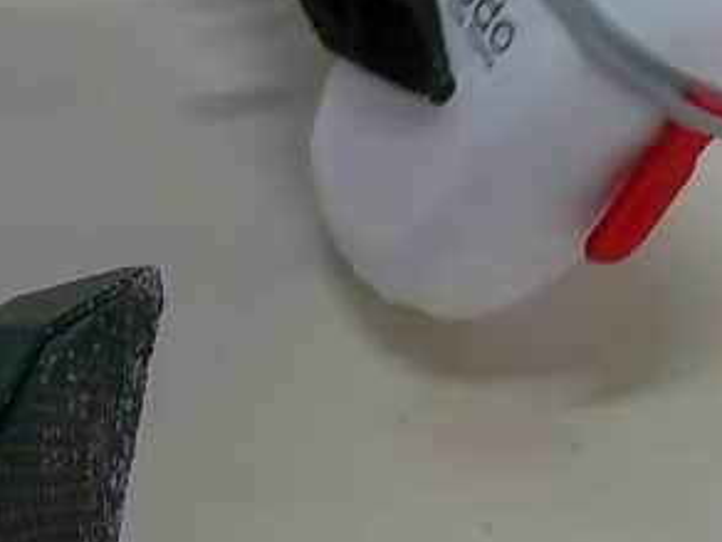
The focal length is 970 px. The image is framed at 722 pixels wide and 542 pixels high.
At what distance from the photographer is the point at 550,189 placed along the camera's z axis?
6.53 inches

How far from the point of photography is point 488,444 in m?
0.18

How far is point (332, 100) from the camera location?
197 millimetres

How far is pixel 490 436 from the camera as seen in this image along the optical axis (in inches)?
7.05

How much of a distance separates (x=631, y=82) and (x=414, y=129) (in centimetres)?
4.4

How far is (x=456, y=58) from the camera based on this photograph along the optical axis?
170mm

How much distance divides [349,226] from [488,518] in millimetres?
63

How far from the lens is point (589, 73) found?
15.3cm

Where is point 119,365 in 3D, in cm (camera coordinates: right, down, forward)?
(-2.3, 0.9, 9.2)

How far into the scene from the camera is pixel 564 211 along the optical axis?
0.555ft

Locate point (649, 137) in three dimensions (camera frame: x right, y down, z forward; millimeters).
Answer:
(48, -22, 158)

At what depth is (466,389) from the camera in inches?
7.34

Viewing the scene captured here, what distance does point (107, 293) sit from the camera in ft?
0.30

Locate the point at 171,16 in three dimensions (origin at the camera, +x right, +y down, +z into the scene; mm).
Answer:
(-53, -72, 270)

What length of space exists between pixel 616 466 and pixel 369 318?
5.7 cm
